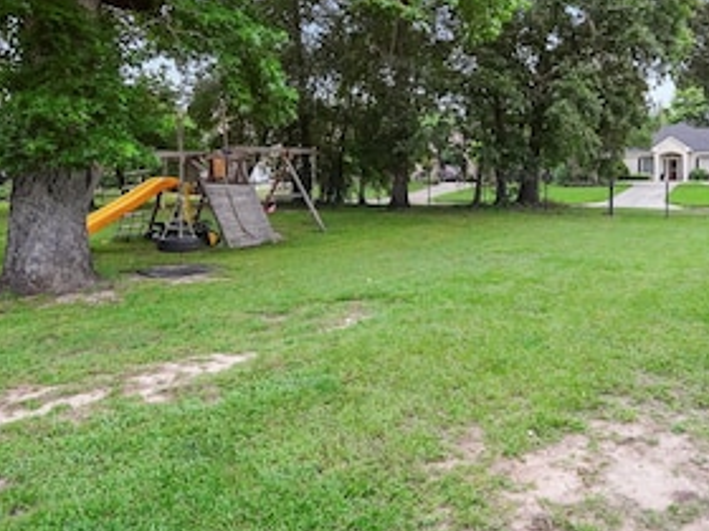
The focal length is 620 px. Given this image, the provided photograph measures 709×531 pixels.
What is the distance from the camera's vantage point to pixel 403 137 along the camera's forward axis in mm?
18267

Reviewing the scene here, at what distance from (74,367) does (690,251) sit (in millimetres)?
8634

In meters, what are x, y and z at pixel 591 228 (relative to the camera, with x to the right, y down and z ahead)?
(5.49, -0.84, 13.39)

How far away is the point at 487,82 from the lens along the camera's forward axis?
53.3ft

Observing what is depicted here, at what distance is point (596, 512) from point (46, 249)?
7.34 m

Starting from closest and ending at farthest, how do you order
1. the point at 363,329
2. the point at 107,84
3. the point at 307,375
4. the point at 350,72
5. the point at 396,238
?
the point at 307,375 < the point at 363,329 < the point at 107,84 < the point at 396,238 < the point at 350,72

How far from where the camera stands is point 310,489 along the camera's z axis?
284 cm

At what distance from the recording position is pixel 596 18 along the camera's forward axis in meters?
15.2

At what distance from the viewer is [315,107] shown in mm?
21723

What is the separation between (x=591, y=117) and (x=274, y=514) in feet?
50.0

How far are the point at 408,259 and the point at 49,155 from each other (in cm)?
481

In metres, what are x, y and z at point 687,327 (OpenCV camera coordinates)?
(2.87, 0.54, 4.94)

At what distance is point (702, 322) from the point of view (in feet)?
16.6

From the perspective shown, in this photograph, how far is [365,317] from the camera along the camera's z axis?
596 centimetres

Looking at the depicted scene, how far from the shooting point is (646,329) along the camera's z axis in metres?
4.95

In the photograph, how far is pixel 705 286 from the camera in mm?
6504

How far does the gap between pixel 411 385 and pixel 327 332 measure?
1584 millimetres

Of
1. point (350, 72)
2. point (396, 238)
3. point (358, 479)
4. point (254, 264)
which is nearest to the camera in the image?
point (358, 479)

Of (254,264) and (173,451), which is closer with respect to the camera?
(173,451)

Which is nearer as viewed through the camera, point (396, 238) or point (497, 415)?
point (497, 415)

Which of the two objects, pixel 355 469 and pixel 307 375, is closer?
pixel 355 469

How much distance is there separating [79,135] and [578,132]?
12.0 m

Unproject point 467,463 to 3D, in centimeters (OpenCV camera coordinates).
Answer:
(56, 90, 296)
